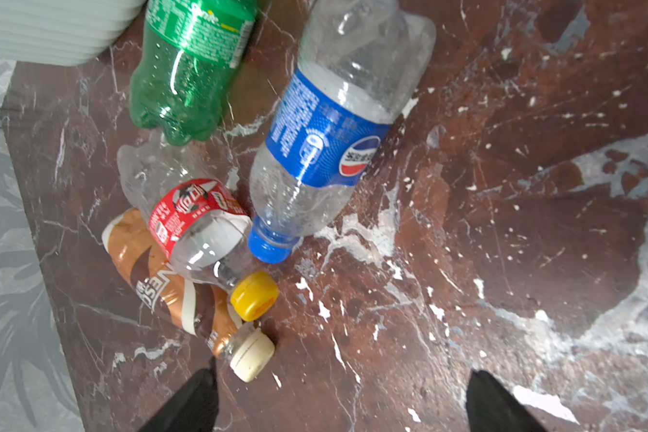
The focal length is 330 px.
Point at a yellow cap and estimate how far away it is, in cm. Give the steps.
Position in the image: (254, 295)
Endpoints: (242, 281), (267, 310)
Size in pixels = √((267 - 242)² + (310 - 281)²) = 38 px
Actual size ≈ 2.6 cm
Distance from the camera = focal length × actual size / size in pixels = 330 × 2.6 / 38 = 22.6 cm
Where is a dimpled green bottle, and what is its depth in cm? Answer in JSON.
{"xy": [202, 7], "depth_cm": 19.3}
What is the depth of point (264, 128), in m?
0.245
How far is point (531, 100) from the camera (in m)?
0.151
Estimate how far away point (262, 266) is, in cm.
26.1
